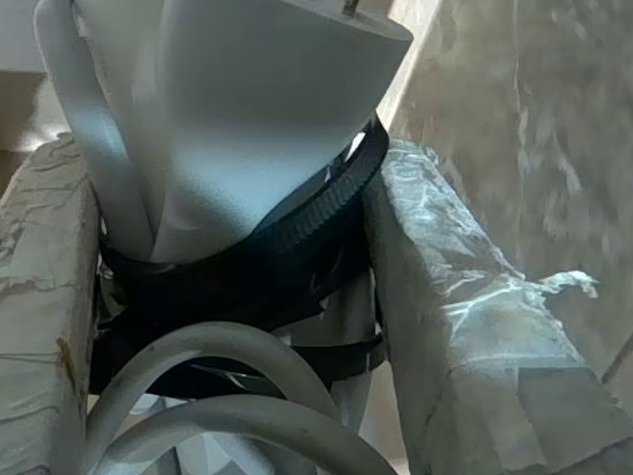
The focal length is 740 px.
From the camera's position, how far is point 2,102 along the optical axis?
317 mm

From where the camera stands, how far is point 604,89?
315 millimetres

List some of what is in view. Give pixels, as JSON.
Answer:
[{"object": "plug", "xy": [258, 84]}]

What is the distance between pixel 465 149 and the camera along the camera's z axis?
390mm

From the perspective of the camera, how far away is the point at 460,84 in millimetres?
389

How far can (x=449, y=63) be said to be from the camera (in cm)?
39.5

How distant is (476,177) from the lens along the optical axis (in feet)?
1.264
